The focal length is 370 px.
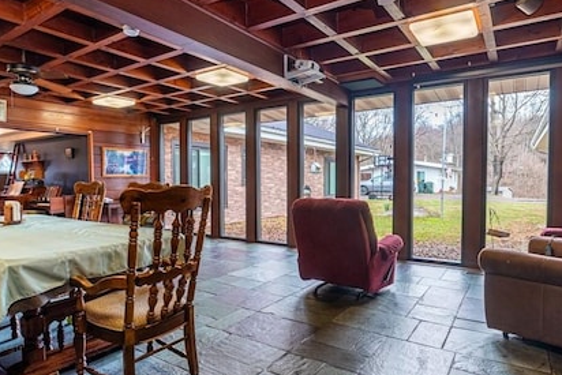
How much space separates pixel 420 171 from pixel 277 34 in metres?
2.88

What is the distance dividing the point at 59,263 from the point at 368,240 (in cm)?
243

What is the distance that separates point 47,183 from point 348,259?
836cm

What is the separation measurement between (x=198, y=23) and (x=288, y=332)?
8.58ft

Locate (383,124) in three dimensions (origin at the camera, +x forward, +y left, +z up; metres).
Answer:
(5.81, -1.61, 0.97)

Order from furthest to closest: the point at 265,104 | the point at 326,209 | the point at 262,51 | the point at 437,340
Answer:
the point at 265,104 > the point at 262,51 > the point at 326,209 > the point at 437,340

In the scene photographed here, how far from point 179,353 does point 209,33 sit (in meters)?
2.56

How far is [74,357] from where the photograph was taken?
7.31 ft

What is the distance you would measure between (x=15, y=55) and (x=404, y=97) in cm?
512

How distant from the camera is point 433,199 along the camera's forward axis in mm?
5517

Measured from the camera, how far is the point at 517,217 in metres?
4.89

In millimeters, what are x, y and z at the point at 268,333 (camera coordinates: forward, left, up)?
(2804, 101, -1141)

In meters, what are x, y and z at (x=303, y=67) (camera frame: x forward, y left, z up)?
(4.14, -0.25, 1.32)

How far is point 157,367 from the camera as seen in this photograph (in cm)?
230

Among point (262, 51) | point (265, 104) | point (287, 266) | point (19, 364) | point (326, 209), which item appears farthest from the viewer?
point (265, 104)

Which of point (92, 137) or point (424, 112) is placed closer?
point (424, 112)

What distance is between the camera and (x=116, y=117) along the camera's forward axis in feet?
25.5

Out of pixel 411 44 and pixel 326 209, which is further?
pixel 411 44

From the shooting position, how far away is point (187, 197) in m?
1.84

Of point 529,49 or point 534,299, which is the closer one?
point 534,299

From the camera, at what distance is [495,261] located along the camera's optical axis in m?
2.61

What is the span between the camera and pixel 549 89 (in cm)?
455

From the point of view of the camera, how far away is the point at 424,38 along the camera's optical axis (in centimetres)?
377
